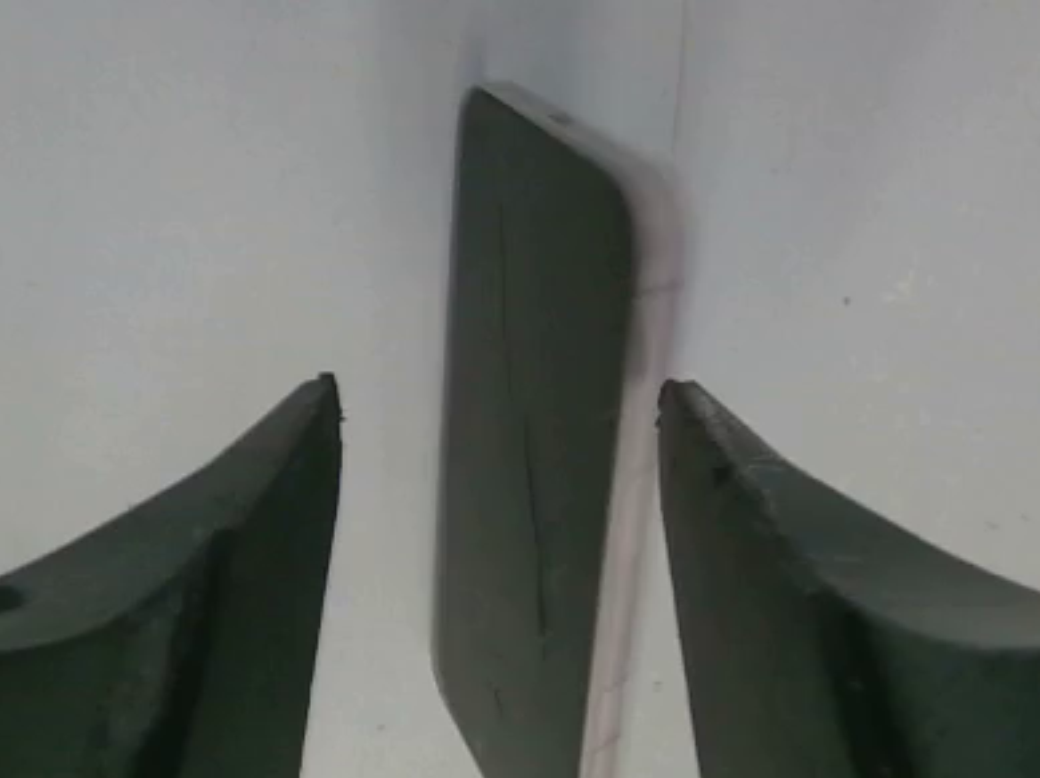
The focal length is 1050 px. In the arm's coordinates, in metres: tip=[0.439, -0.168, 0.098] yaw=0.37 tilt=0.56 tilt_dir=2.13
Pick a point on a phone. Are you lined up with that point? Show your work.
Phone: at (565, 263)
Where the gripper would land: (541, 260)
Error right in the picture ≈ 0.004 m
Error up in the picture ≈ 0.000 m
Picture right, in the arm's axes = (cos(yaw), sin(yaw)) = (cos(0.37), sin(0.37)) = (0.932, 0.362)
Picture up, in the arm's axes = (-sin(yaw), cos(yaw)) = (-0.362, 0.932)
Move = error right · picture right + error up · picture up = 0.004 · (0.932, 0.362) + 0.000 · (-0.362, 0.932) = (0.004, 0.001) m
Target = tip + move = (0.439, -0.168) + (0.004, 0.001) = (0.443, -0.167) m
Length of the move = √(0.004² + 0.001²) = 0.004 m
Lined up (within 0.02 m)? 0.004 < 0.02, so yes
